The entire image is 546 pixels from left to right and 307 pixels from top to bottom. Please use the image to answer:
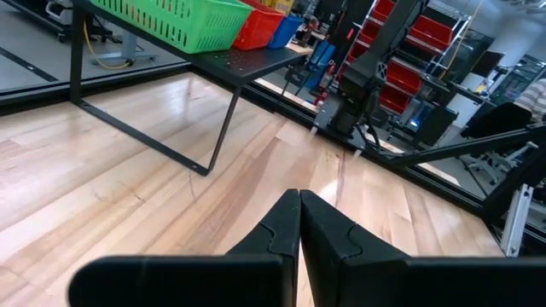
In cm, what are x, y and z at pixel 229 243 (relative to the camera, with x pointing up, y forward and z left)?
(-8.8, 27.8, 4.7)

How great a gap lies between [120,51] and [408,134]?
11.651ft

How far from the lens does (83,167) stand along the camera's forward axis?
0.932 ft

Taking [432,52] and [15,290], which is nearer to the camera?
[15,290]

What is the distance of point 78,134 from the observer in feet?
1.057

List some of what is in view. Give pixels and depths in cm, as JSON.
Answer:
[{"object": "black stand", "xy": [213, 94], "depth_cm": 57.2}]

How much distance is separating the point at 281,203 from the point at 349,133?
549mm

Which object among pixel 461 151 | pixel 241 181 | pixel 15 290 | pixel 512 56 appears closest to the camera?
pixel 15 290

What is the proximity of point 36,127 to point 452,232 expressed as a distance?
0.634 metres

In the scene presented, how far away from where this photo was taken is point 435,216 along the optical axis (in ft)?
1.682

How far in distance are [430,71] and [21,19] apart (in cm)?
447.4

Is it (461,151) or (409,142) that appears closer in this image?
(461,151)

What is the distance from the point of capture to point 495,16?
3642 millimetres

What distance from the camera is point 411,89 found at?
3726 mm

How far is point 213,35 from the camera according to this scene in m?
0.285

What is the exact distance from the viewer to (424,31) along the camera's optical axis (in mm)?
3566

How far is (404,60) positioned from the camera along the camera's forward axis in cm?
370.8

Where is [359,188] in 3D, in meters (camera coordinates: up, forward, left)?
(-0.058, 0.483, -0.148)
